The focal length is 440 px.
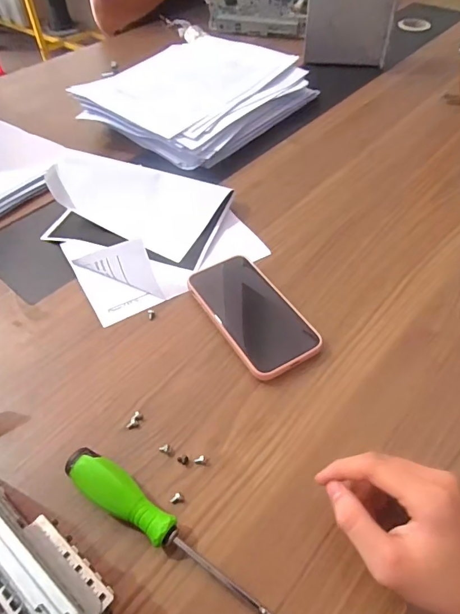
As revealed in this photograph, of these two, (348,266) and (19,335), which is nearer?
(19,335)

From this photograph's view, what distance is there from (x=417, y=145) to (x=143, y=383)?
0.557 meters

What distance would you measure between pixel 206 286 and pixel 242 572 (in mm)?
269

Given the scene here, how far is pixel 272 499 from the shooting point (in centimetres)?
34.0

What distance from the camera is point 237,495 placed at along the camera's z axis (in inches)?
13.47

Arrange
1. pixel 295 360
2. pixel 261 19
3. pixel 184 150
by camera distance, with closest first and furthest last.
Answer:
pixel 295 360, pixel 184 150, pixel 261 19

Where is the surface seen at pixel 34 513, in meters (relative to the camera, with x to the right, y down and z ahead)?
(-0.150, 0.158, 0.336)

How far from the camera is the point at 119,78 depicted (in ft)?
2.557

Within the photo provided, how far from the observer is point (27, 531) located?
268 millimetres

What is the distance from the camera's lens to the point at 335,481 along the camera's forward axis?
307 millimetres

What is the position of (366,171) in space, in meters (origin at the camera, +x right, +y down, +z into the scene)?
(0.197, -0.196, 0.633)

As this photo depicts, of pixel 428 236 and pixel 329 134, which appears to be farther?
pixel 329 134

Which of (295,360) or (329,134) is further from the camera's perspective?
(329,134)

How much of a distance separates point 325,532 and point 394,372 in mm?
159

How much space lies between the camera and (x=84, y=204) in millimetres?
557

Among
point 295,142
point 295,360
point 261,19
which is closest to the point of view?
point 295,360

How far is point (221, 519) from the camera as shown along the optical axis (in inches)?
13.02

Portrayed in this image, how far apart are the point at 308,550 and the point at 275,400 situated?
12.2 cm

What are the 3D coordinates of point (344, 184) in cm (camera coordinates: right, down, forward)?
(16.0, -17.2, 61.2)

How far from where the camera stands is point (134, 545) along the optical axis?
32.2 cm

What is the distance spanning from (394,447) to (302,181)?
394 millimetres

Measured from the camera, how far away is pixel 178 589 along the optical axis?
1.000ft

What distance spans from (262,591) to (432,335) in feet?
0.925
